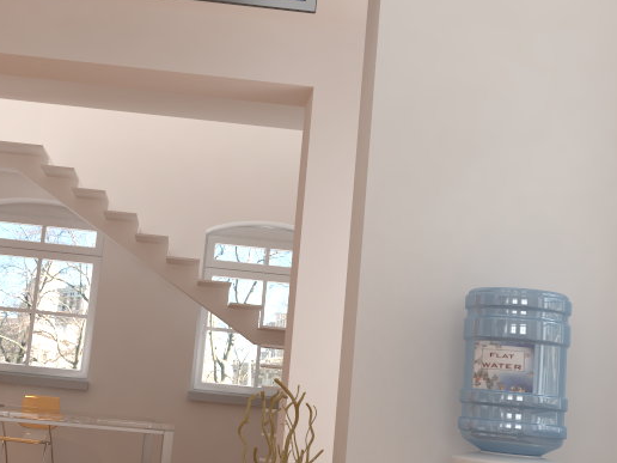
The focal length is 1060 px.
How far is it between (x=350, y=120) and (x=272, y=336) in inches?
138

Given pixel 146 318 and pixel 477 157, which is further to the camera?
pixel 146 318

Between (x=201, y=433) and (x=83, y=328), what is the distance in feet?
8.96

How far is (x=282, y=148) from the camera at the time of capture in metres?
10.7

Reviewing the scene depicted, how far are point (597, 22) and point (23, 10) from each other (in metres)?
3.75

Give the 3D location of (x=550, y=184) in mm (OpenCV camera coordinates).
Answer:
(955, -185, 4249)

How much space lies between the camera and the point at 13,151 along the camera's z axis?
9.58 meters

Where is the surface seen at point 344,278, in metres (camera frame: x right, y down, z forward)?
(0.22, 0.29, 6.59)

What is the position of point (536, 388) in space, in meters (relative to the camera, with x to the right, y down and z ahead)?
(0.78, 0.53, 3.69)

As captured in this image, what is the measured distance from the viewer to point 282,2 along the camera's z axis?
4153 mm

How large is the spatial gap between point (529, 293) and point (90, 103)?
619 centimetres

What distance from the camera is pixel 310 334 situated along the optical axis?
21.4 feet

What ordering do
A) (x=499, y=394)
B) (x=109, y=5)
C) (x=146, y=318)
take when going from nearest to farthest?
1. (x=499, y=394)
2. (x=109, y=5)
3. (x=146, y=318)

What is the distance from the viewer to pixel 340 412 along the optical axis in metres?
4.26

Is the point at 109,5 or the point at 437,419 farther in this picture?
the point at 109,5

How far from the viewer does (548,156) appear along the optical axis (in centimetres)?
427

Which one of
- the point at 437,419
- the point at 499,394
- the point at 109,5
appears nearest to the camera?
the point at 499,394

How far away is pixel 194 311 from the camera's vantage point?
10.4 meters

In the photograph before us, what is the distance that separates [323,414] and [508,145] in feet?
8.94

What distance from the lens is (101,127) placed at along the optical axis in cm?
1053

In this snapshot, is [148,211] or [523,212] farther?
[148,211]

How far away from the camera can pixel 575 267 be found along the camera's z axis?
421 centimetres

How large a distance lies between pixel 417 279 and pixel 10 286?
29.6ft
